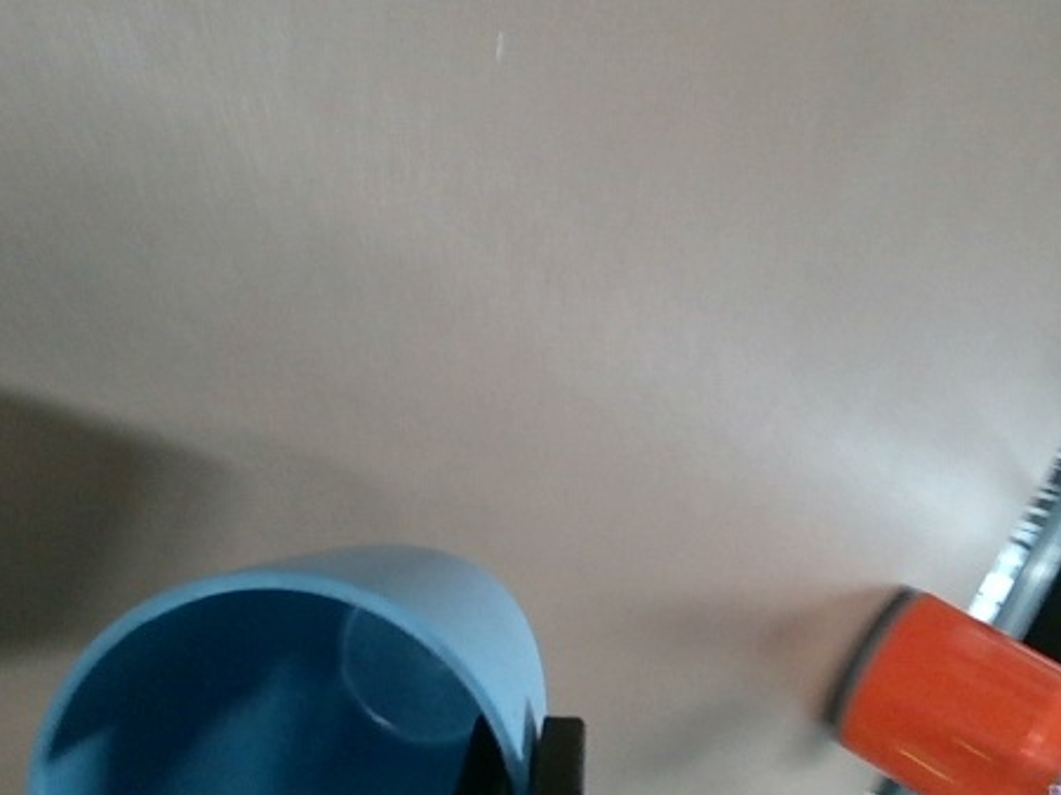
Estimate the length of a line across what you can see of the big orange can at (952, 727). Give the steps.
Physical span ≈ 17.3 cm
Edges: (916, 792), (1004, 636)
Span in the image = sqrt((1004 - 916)^2 + (792 - 636)^2) = 179 px
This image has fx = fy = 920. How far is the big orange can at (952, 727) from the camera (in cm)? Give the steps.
Distance = focal length * physical span / span in the image = 920 * 17.3 / 179 = 88.9 cm
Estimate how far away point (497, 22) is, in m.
0.258
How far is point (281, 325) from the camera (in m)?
0.248
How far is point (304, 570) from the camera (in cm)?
15.8
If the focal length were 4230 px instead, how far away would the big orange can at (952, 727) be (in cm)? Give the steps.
Distance = focal length * physical span / span in the image = 4230 * 17.3 / 179 = 408.8 cm
